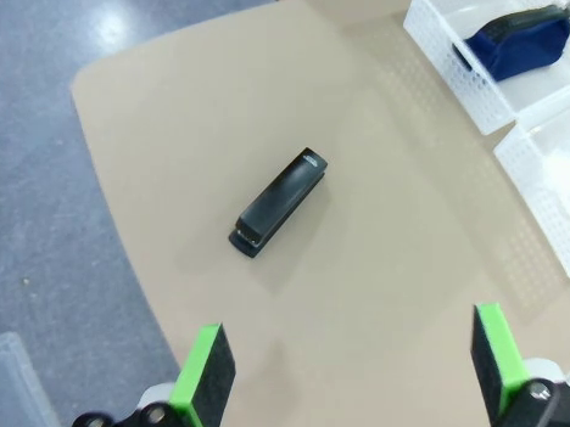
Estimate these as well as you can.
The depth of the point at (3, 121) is 1.394 metres.
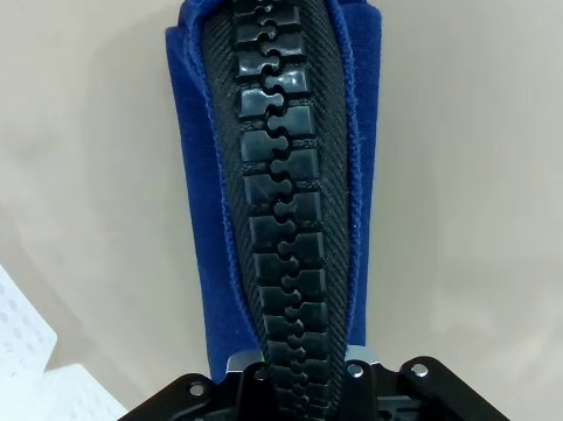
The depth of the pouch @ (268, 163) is 0.070 metres.
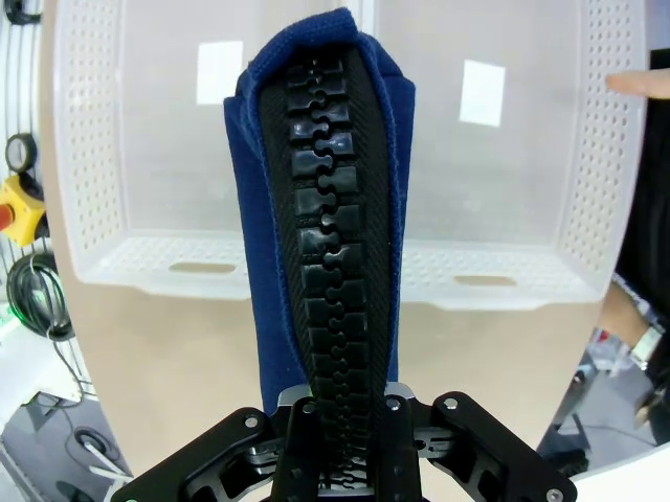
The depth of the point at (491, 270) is 0.285 metres.
